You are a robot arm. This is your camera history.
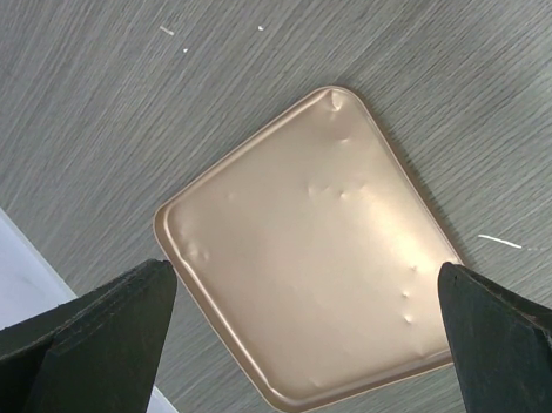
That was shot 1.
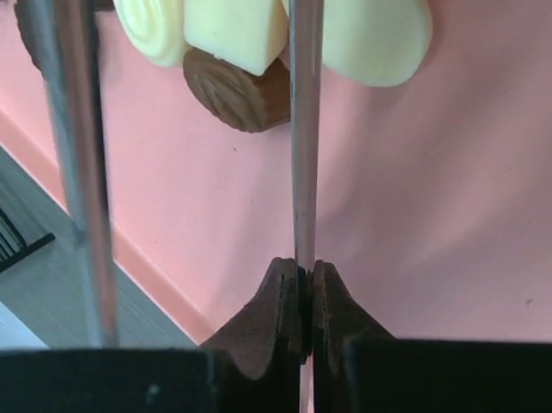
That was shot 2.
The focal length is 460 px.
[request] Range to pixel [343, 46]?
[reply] I'd say 10.8 cm.
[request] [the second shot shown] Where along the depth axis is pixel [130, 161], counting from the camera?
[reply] The camera is 20.7 cm from pixel [130, 161].
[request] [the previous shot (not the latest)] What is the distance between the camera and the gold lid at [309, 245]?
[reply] About 30.5 cm.
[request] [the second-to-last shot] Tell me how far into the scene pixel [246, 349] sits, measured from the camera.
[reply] The depth is 35.7 cm.
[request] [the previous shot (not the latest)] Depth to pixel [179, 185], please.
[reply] It's roughly 33.8 cm from the lens.
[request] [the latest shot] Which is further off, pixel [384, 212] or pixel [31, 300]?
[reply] Pixel [31, 300], it's more distant.
